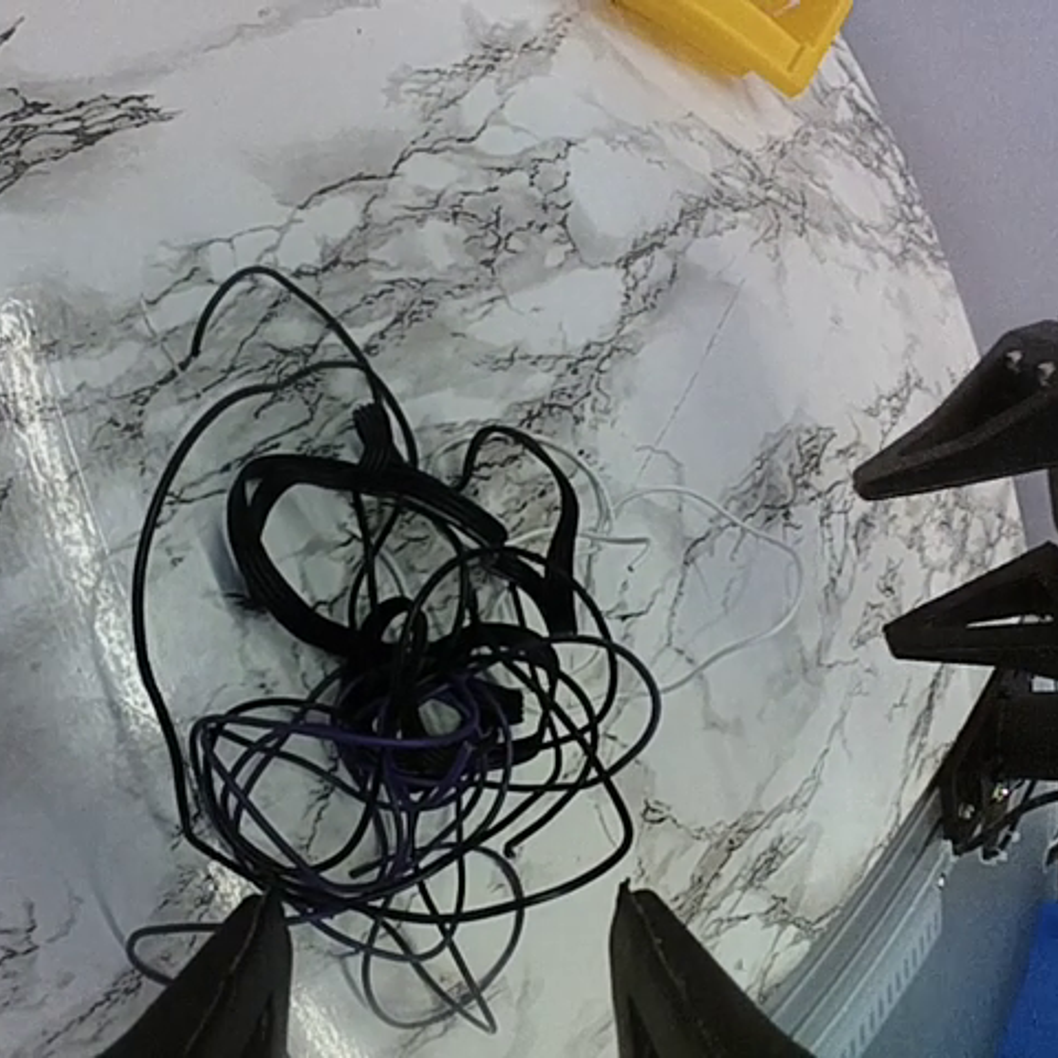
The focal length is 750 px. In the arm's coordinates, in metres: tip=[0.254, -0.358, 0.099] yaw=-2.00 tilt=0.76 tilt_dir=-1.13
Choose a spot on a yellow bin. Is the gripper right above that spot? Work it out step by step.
Yellow bin: pixel (770, 38)
Where the gripper would land: (259, 807)
Offset right in the picture ≈ 0.215 m
Offset up in the picture ≈ 0.317 m
Picture right, in the arm's axes = (cos(yaw), sin(yaw)) = (cos(-2.00), sin(-2.00)) = (-0.416, -0.909)
Picture up, in the arm's axes = (-sin(yaw), cos(yaw)) = (0.909, -0.416)
Move = offset right · picture right + offset up · picture up = 0.215 · (-0.416, -0.909) + 0.317 · (0.909, -0.416) = (0.199, -0.327) m
Goal = tip + move = (0.254, -0.358) + (0.199, -0.327) = (0.453, -0.685) m
Length of the move = √(0.199² + (-0.327)²) = 0.383 m
Lined up (within 0.02 m)? 0.383 ≥ 0.02, so no
